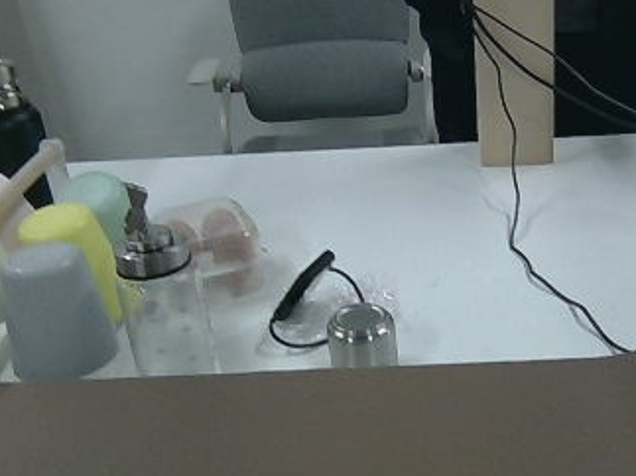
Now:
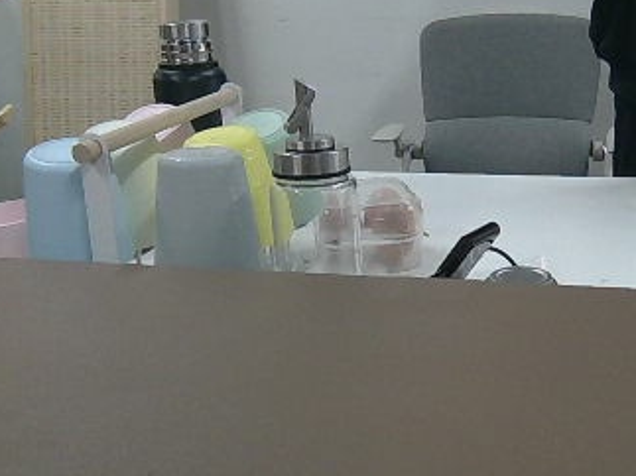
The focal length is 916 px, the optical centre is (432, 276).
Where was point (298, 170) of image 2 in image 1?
[141, 270]
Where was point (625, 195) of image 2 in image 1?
[445, 170]
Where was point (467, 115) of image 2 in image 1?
[282, 42]
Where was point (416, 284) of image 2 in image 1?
[269, 380]
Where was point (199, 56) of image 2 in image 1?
[9, 100]
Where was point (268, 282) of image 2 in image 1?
[132, 393]
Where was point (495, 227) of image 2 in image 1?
[330, 255]
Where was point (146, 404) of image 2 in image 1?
out of view
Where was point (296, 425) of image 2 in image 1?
out of view
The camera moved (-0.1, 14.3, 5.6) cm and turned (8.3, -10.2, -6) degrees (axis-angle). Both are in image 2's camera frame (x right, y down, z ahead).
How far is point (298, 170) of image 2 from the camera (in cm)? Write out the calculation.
Same point in image 1: (141, 270)
Lens distortion: small
With the camera's turn undone = (141, 270) rotated by (-8.3, 10.2, 6) degrees = (306, 380)
Parallax in y = 380 − 170 = 210 px
Pixels from centre = 380 − 276 = 104 px
Depth = (focal length × move down − pixels from centre × move ahead) ÷ parallax = (916 × 14.3 − 104 × 5.6) ÷ 210 = (13098.8 − 582.4) ÷ 210 = 12516.4 ÷ 210 = 59.6 cm
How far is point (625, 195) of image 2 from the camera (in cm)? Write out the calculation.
Same point in image 1: (445, 170)
Lens distortion: small
With the camera's turn undone = (445, 170) rotated by (-8.3, 10.2, 6) degrees = (614, 313)
Parallax in y = 313 − 195 = 118 px
Pixels from centre = 313 − 276 = 37 px
Depth = (focal length × move down − pixels from centre × move ahead) ÷ parallax = (916 × 14.3 − 37 × 5.6) ÷ 118 = (13098.8 − 207.2) ÷ 118 = 12891.6 ÷ 118 = 109.3 cm
